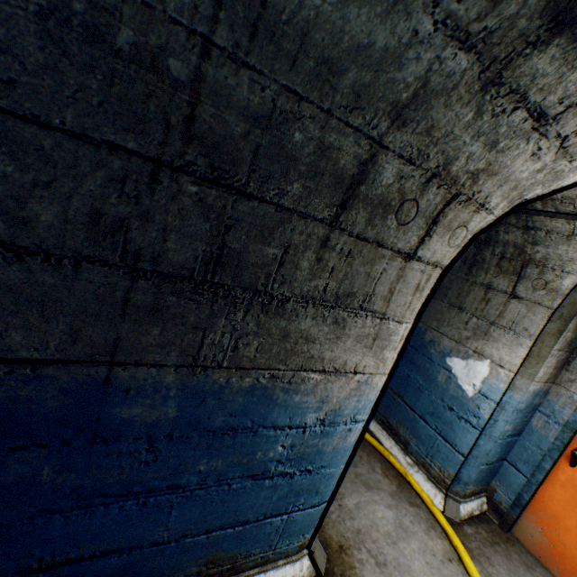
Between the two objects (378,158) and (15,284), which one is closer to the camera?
(15,284)

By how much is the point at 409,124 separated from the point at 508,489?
3.86m

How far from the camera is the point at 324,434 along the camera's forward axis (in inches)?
63.4

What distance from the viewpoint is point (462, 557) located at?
8.16 ft

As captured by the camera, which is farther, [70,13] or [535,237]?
[535,237]

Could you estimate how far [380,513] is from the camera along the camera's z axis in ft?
8.81

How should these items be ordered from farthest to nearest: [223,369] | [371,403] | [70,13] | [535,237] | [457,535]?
[457,535] → [535,237] → [371,403] → [223,369] → [70,13]

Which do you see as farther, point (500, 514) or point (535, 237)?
point (500, 514)

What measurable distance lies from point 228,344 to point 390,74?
1.05 meters

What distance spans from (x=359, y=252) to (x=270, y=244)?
1.36 feet

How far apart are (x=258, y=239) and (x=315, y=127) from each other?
1.32ft

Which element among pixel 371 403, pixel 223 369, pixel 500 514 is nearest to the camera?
pixel 223 369

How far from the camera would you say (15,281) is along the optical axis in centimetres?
79

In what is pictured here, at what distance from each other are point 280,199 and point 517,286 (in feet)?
9.28

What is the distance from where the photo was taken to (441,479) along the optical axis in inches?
120

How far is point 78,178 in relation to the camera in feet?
2.50

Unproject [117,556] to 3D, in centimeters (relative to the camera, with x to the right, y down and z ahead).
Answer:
(-77, 120, 130)

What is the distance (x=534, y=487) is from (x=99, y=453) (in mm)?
3823

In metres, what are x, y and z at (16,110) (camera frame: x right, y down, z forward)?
(-0.62, -0.41, 0.66)

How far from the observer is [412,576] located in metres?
2.24

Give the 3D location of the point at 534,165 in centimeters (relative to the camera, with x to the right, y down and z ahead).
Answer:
(102, -51, 120)

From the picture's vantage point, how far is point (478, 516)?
3.06m

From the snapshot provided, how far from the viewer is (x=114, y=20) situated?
0.64 metres
